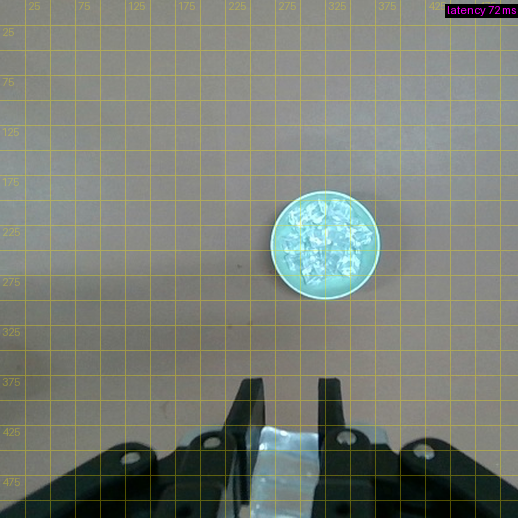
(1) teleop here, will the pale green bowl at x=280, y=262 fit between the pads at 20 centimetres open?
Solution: yes
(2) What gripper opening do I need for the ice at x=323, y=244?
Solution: 11 centimetres
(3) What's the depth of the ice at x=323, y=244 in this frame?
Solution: 57 centimetres
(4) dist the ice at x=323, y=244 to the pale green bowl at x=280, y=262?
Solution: 6 centimetres
